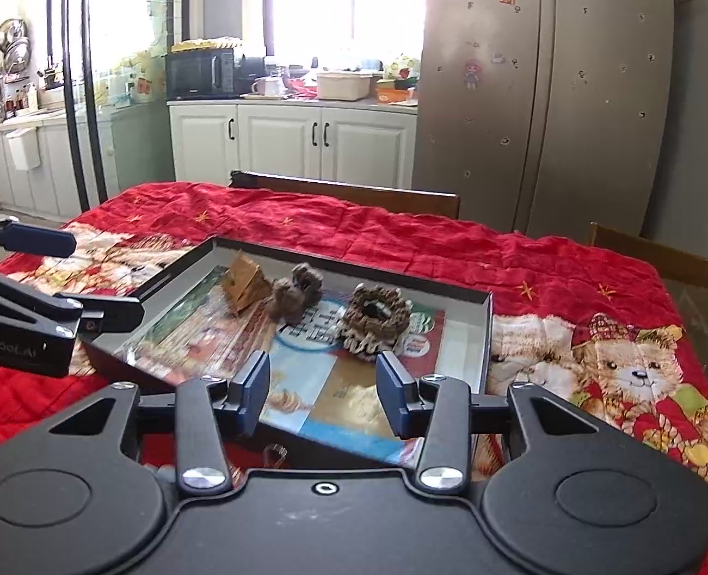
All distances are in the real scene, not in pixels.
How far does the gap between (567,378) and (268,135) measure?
1.837 m

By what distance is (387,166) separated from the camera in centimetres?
178.3

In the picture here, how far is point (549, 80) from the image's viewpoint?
1104mm

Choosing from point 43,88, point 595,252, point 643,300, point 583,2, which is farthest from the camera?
point 43,88

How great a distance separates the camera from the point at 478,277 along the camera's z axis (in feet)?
1.580

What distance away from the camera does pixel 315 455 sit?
0.776ft

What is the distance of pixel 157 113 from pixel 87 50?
25.67 inches

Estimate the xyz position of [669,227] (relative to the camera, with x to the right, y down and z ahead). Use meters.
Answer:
(1.127, -0.186, 1.104)

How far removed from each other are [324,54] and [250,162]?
751 mm

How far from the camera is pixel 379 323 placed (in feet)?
1.103

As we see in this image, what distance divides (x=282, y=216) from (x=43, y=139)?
8.672ft

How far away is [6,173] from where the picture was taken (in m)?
2.340

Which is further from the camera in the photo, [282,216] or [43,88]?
[43,88]

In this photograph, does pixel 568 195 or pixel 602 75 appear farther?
pixel 568 195

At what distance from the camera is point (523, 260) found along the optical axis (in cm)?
51.9

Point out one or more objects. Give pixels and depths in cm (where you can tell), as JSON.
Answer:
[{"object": "fridge", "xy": [545, 72], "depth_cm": 109.5}, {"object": "shallow black box lid", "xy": [482, 354]}, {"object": "brown-and-white frilled scrunchie", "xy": [374, 319]}, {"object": "tan pyramid snack packet", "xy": [246, 282], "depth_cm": 38.6}]

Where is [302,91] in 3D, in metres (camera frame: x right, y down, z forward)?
(-0.246, -0.981, 1.852)

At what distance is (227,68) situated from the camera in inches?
68.08
